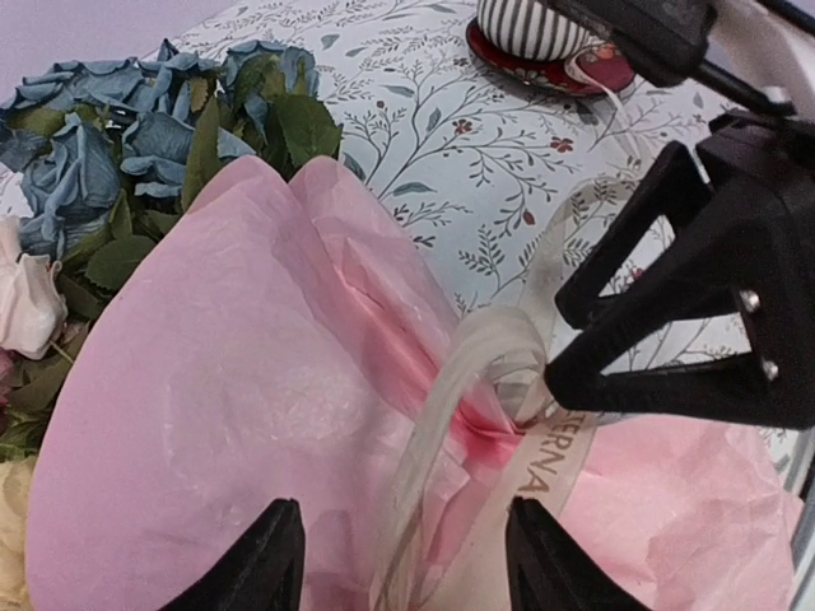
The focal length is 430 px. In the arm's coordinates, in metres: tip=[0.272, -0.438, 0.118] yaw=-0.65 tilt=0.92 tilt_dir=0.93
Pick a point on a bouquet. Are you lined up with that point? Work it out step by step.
Bouquet: pixel (115, 143)
Going straight down, the gripper lands at: (407, 516)
Gap right in the image ≈ -0.136 m
Gap up in the image ≈ 0.143 m
Image right, in the arm's axes = (cos(yaw), sin(yaw)) = (cos(-0.65), sin(-0.65)) = (0.796, -0.605)
Image up, in the arm's axes = (-sin(yaw), cos(yaw)) = (0.605, 0.796)
Move = gap right × image right + gap up × image up = -0.136 × (0.796, -0.605) + 0.143 × (0.605, 0.796) = (-0.022, 0.196) m
New position = tip + move = (0.272, -0.438) + (-0.022, 0.196) = (0.250, -0.242) m
Distance to move = √((-0.022)² + 0.196²) = 0.197 m
Lined up (within 0.02 m)? 0.197 ≥ 0.02, so no
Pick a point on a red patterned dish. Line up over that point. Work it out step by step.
Red patterned dish: pixel (601, 63)
Going straight down, the gripper lands at: (407, 516)
Gap right in the image ≈ 0.174 m
Gap up in the image ≈ 0.340 m
Image right, in the arm's axes = (cos(yaw), sin(yaw)) = (cos(-0.65), sin(-0.65)) = (0.796, -0.605)
Image up, in the arm's axes = (-sin(yaw), cos(yaw)) = (0.605, 0.796)
Move = gap right × image right + gap up × image up = 0.174 × (0.796, -0.605) + 0.340 × (0.605, 0.796) = (0.344, 0.165) m
New position = tip + move = (0.272, -0.438) + (0.344, 0.165) = (0.616, -0.273) m
Distance to move = √(0.344² + 0.165²) = 0.382 m
Lined up to begin with (within 0.02 m)? 0.382 ≥ 0.02, so no
